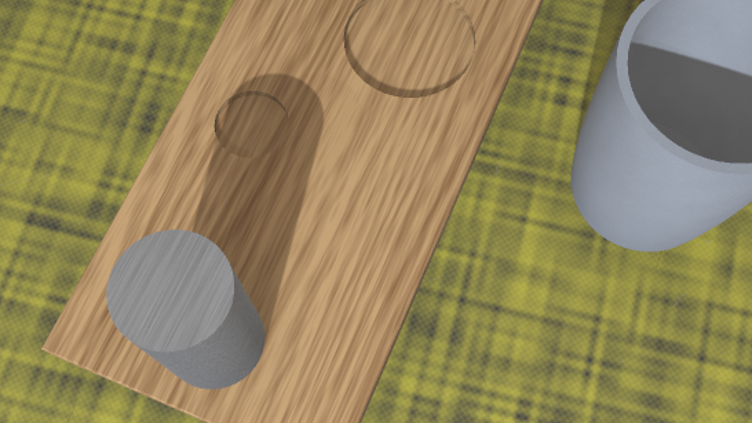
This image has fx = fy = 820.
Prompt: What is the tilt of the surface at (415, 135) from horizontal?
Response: around 0°

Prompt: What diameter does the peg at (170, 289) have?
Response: around 35mm

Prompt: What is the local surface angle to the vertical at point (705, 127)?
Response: around 7°

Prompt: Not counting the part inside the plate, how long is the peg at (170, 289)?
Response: around 63mm

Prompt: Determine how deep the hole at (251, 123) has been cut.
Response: around 3mm

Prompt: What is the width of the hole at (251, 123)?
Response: around 28mm

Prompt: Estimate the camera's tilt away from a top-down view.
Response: around 22°

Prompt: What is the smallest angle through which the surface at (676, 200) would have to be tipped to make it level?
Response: around 89°

